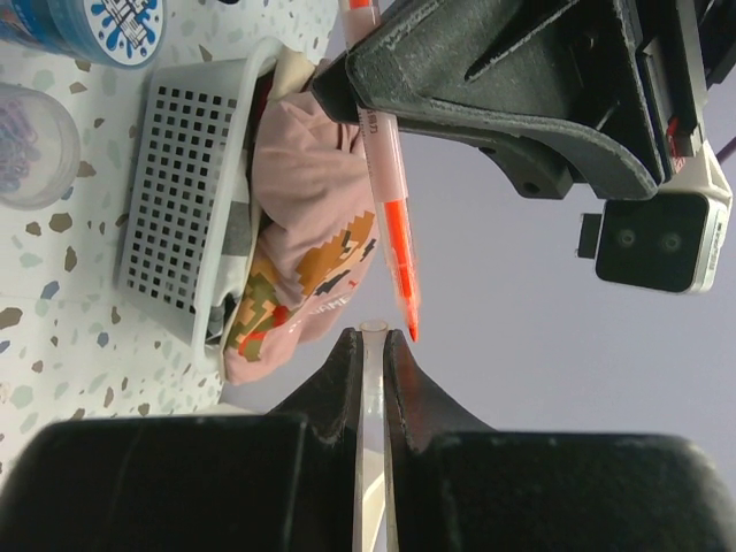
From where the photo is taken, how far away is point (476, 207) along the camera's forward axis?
2.302 feet

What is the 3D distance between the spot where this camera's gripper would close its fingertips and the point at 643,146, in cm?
11.3

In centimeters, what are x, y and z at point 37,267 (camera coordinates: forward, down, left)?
(30.4, -1.1, 23.1)

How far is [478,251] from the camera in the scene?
694 mm

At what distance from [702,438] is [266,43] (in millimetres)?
724

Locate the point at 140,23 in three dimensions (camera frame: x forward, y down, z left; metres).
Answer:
(0.245, -0.142, 0.129)

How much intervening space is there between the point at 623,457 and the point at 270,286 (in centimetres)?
35.1

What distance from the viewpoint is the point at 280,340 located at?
17.76 inches

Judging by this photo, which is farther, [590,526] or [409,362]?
[409,362]

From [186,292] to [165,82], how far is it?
0.162 meters

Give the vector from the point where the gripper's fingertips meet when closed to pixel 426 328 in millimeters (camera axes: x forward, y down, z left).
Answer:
(543, 51, -76)

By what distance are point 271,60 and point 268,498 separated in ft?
1.156

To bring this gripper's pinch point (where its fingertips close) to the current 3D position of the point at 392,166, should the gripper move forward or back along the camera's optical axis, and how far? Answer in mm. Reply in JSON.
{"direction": "back", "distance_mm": 27}

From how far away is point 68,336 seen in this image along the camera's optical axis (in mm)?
348

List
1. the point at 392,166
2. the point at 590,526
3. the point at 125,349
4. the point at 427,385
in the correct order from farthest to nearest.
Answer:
the point at 125,349
the point at 392,166
the point at 427,385
the point at 590,526

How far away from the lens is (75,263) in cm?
33.6

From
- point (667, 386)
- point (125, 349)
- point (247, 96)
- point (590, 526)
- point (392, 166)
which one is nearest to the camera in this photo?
point (590, 526)

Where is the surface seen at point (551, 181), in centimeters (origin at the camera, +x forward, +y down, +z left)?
(18.4, -4.2, -7.1)

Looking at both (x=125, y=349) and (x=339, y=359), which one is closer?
(x=339, y=359)

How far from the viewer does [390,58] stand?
0.358 feet

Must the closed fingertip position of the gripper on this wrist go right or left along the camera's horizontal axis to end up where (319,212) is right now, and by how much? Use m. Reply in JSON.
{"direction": "left", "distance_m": 0.042}

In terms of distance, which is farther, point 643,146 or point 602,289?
point 602,289

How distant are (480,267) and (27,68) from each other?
0.571 m

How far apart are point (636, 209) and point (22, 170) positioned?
0.294m

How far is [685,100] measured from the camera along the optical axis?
151 mm

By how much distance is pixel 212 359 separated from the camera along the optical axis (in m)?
0.366

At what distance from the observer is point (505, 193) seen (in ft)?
2.283
